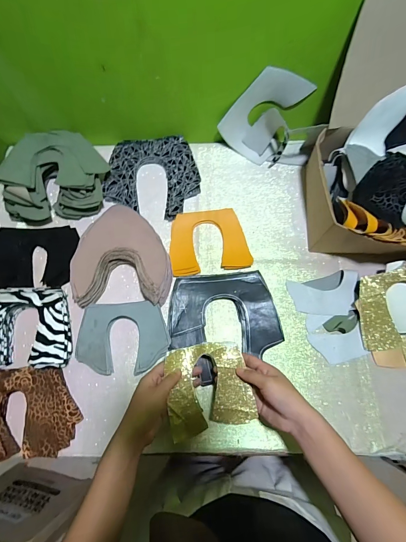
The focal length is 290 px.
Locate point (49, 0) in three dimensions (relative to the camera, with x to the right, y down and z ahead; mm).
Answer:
(-211, -372, 404)

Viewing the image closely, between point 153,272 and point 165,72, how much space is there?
34.1 centimetres

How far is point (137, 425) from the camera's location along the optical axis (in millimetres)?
361

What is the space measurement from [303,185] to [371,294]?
0.254 m

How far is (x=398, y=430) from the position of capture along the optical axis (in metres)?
0.462

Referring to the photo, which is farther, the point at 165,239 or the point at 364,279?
the point at 165,239

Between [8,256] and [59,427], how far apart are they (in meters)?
0.322

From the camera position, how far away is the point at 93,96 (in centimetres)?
53.5

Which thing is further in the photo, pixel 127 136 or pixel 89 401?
pixel 127 136

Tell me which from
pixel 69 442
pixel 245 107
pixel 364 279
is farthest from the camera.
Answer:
pixel 245 107

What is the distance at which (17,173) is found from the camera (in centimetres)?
52.5

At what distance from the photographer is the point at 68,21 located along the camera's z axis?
0.429 meters

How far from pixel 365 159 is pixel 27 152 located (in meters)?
0.606

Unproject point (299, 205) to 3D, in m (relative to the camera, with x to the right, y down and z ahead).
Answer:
(0.194, -0.132, 0.599)

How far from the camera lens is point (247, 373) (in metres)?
0.425

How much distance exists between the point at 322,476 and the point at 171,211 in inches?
18.93

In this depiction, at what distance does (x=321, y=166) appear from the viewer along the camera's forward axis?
1.643 feet

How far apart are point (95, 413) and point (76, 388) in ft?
0.171

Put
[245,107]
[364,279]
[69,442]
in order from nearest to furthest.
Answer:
[69,442] → [364,279] → [245,107]

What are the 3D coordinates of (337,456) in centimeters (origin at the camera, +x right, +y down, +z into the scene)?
(16.2, 22.6, 35.2)

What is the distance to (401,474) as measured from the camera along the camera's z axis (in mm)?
1033

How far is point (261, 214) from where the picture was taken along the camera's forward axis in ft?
1.941
